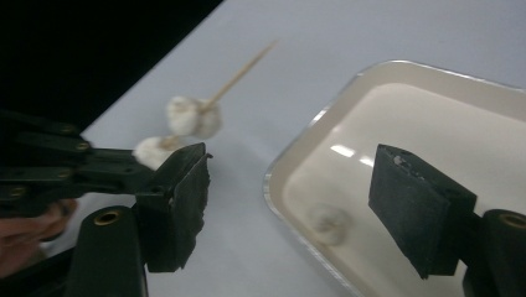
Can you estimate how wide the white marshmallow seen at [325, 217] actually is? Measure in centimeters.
~2.5 centimeters
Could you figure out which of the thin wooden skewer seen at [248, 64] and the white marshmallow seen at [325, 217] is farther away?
The thin wooden skewer
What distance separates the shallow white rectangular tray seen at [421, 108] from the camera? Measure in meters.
~0.195 meters
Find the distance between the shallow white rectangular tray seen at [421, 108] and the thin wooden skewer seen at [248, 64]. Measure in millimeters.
~183 millimeters
